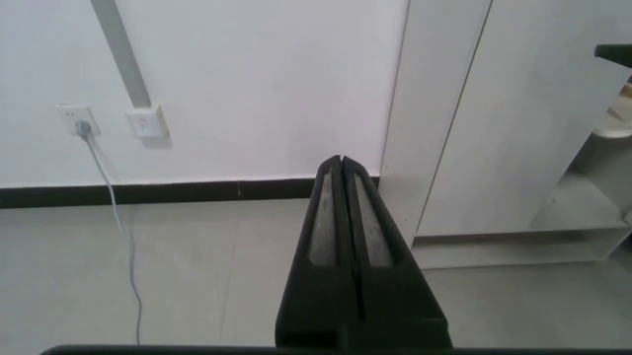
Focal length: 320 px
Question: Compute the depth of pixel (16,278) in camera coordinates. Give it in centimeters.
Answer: 67.9 centimeters

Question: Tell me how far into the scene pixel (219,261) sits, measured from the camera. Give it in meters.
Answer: 0.716 meters

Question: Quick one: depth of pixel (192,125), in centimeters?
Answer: 69.6 centimeters

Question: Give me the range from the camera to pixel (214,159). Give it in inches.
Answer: 29.7 inches

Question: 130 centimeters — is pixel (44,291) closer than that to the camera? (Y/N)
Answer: Y

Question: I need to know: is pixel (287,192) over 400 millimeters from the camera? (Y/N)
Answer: Y

